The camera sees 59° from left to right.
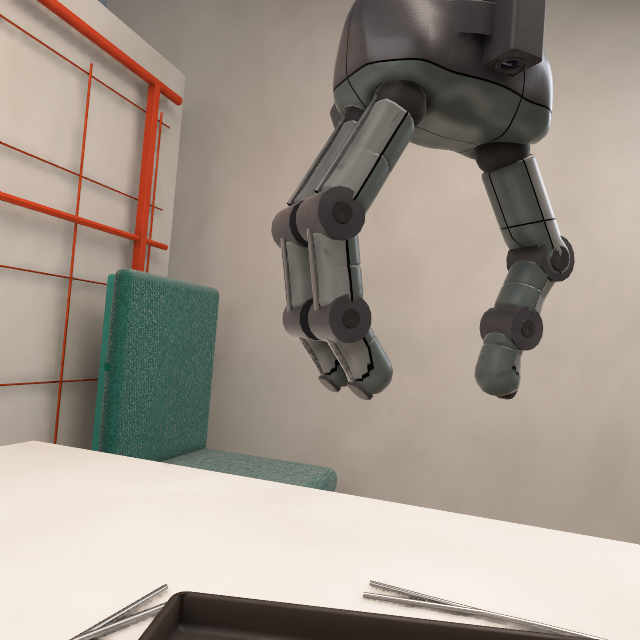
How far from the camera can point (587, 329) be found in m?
1.86

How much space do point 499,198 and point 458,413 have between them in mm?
1829

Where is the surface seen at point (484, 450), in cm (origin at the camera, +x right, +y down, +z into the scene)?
(56.8, 45.1, 194.0)

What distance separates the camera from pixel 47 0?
1.49 meters

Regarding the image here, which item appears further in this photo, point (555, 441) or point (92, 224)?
point (555, 441)

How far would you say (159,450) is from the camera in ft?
5.94

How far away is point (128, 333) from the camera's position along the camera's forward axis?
1.63 metres

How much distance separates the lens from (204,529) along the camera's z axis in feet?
2.46

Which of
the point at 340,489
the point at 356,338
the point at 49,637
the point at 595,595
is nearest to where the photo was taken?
the point at 356,338

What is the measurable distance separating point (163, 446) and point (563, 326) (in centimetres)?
138.3

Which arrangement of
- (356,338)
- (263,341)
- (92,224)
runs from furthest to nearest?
(263,341)
(92,224)
(356,338)

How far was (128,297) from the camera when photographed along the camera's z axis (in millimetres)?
1622

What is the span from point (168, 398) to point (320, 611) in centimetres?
144.8

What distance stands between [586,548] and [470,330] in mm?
1225

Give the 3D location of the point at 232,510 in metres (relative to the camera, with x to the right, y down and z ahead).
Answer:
(-0.131, 0.285, 0.841)

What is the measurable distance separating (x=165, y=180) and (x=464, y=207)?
3.666 feet

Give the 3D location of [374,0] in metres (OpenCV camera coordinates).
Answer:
(0.019, -0.112, 0.197)

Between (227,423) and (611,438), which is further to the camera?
(227,423)

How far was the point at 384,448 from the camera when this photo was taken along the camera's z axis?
2.05 m

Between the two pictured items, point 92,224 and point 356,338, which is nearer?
point 356,338

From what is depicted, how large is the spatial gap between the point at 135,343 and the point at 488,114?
158.2cm

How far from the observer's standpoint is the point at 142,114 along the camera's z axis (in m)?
1.98

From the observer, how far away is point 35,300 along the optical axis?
159.0 cm
